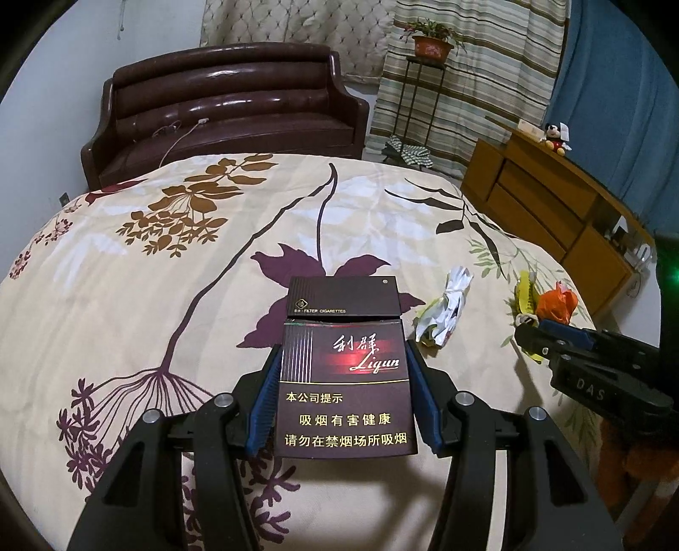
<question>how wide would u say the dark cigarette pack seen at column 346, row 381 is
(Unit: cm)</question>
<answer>5.3 cm</answer>
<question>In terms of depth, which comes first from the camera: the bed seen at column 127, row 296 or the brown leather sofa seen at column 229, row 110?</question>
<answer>the bed</answer>
